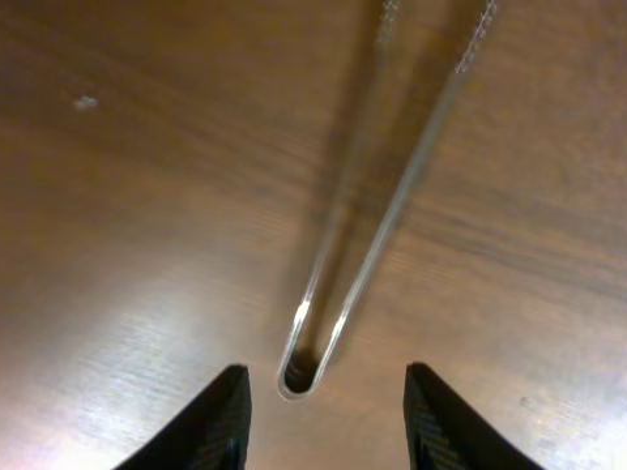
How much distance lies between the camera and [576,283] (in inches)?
7.82

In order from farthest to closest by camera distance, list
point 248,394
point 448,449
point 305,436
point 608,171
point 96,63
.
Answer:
point 305,436
point 96,63
point 608,171
point 248,394
point 448,449

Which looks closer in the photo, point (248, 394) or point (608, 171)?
point (248, 394)

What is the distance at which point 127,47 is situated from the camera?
218 millimetres

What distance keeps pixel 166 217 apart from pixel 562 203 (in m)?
0.202

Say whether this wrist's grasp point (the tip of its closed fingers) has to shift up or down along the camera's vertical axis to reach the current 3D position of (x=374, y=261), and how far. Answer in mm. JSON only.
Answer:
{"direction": "up", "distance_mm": 20}

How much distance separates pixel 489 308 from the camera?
21.1 centimetres

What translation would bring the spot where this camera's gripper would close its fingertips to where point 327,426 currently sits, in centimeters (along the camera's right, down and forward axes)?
(0.5, 8.0, 15.6)

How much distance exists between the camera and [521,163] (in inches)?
7.50

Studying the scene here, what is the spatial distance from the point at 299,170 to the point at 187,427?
6.36 inches

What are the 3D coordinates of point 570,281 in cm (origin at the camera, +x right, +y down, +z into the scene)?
(12.4, 2.2, 19.9)

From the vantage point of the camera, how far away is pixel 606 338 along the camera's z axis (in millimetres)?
202

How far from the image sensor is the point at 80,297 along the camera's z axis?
26.6 cm

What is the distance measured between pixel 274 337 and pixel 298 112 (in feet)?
0.407

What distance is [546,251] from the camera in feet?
0.649

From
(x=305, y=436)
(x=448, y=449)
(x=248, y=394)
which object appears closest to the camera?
(x=448, y=449)

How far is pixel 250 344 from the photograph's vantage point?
248 millimetres

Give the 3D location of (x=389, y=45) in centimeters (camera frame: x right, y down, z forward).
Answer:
(3.5, -8.6, 19.0)

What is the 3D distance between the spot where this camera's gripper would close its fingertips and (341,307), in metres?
0.134

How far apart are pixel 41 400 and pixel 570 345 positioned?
33.4cm

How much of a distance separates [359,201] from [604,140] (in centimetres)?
11.2

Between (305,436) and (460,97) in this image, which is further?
(305,436)

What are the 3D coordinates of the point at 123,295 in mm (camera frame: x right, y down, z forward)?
(-114, 36, 258)

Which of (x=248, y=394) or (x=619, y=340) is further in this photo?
(x=619, y=340)

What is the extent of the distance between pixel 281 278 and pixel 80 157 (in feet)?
0.431

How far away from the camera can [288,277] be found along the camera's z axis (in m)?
0.231

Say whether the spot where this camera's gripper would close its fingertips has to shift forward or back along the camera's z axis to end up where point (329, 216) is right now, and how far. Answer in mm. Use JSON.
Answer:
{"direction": "forward", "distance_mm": 122}
